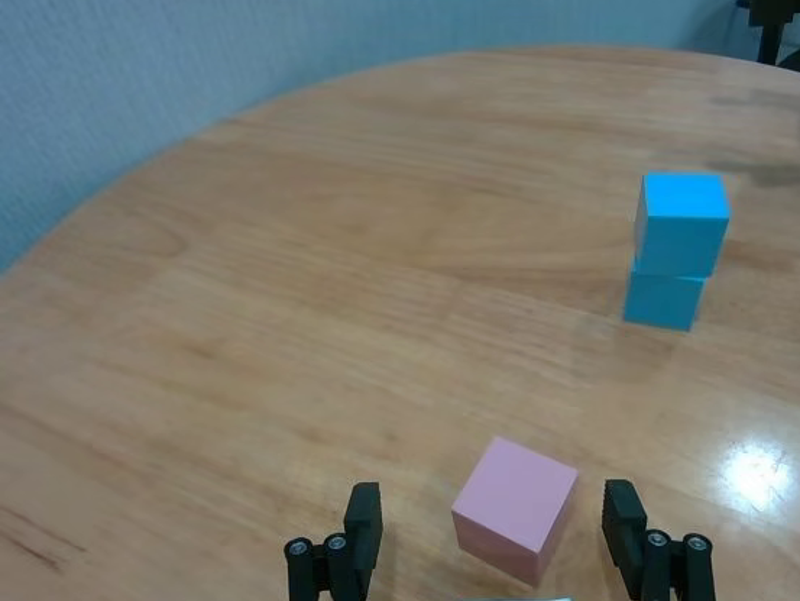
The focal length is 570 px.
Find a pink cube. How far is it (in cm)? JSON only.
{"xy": [514, 509], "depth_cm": 17.1}
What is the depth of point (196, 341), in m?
0.278
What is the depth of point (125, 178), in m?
0.396
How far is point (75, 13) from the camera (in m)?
0.347
